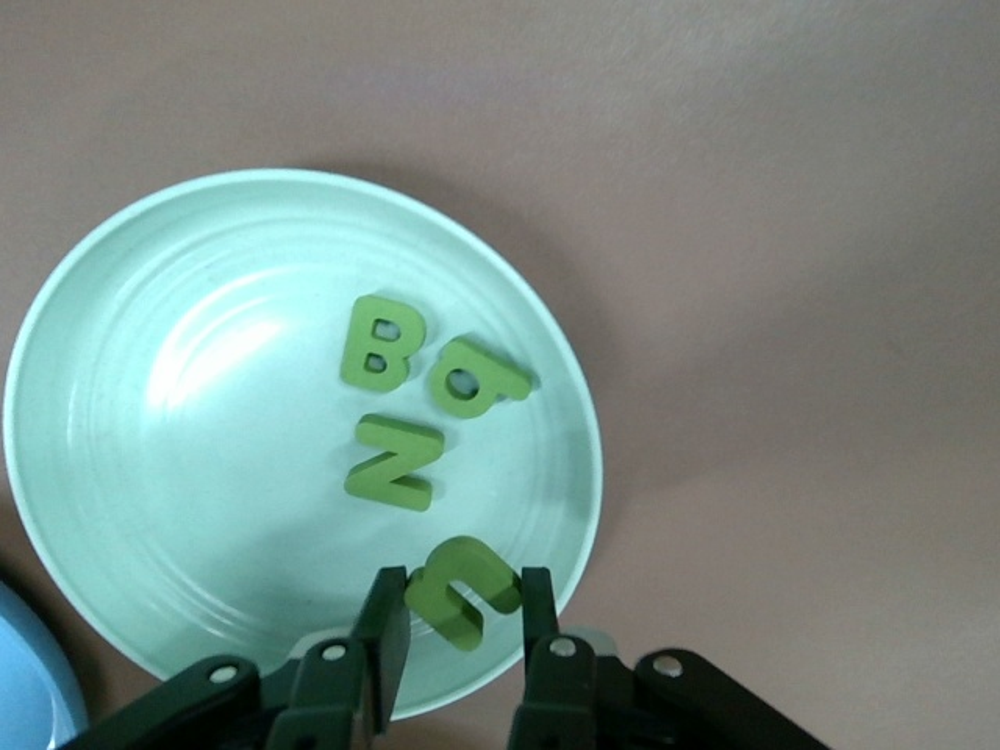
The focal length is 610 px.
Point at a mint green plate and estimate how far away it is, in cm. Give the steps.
Location: (182, 414)
Opposite edges: (9, 472), (571, 352)
Apparent size = sqrt((571 - 9)^2 + (472 - 352)^2) = 575 px
Real size ≈ 19.2 cm
Distance from the camera = focal length * real size / apparent size = 610 * 19.2 / 575 = 20.4 cm
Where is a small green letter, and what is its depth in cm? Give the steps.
Location: (386, 332)
Opposite edges: (372, 390), (394, 302)
Apparent size = sqrt((394 - 372)^2 + (390 - 302)^2) = 91 px
Real size ≈ 3.0 cm
Distance from the camera = focal length * real size / apparent size = 610 * 3.0 / 91 = 20.1 cm
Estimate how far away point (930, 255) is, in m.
0.204
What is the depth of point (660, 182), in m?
0.200
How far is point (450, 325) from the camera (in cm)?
20.4
